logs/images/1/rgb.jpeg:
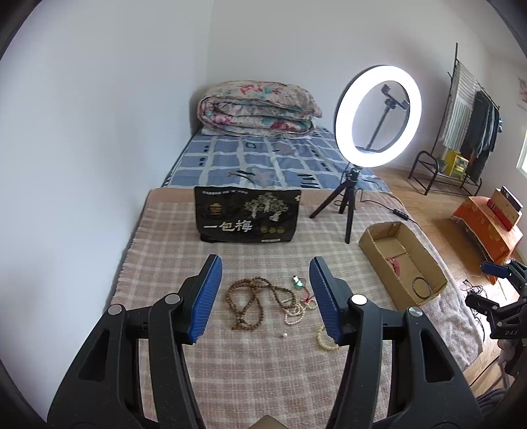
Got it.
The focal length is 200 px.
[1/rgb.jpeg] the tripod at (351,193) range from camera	50.2 centimetres
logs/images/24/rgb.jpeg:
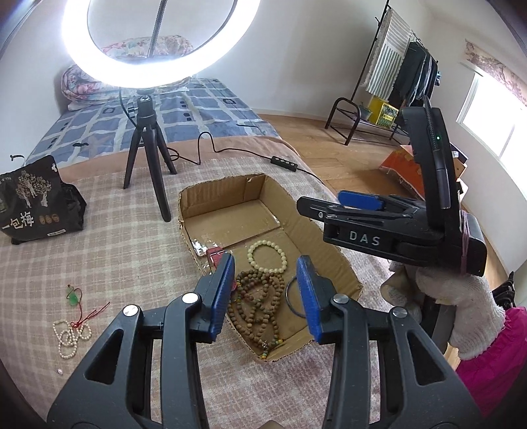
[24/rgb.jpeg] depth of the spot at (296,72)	153.3 centimetres
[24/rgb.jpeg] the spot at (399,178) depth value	135.4 centimetres
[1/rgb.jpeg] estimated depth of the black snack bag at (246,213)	46.1 centimetres
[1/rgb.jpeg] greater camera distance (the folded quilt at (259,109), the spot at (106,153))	The folded quilt at (259,109)
